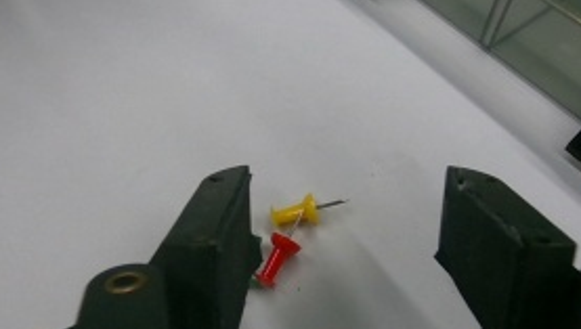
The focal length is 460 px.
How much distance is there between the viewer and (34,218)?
14.2 cm

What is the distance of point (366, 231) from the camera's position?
0.436 feet

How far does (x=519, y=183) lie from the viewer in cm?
13.8

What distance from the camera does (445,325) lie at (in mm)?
118

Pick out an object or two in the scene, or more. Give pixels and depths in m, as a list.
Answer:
- red push pin [277, 258]: 0.126 m
- yellow push pin [298, 210]: 0.131 m

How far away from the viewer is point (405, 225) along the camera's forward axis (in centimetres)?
13.3

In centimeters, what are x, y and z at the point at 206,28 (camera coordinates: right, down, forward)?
(-3.2, -5.3, 18.0)

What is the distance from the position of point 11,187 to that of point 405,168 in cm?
12.5

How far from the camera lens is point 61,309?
0.416ft

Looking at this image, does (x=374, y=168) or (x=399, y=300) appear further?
(x=374, y=168)

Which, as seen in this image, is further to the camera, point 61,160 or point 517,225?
point 61,160

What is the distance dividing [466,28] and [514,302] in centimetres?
12.6

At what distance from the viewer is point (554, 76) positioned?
145mm

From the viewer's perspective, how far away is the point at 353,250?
130mm

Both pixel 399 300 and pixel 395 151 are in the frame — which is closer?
pixel 399 300

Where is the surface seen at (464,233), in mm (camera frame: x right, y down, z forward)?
(33, 13, 84)

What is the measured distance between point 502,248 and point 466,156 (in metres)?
0.078
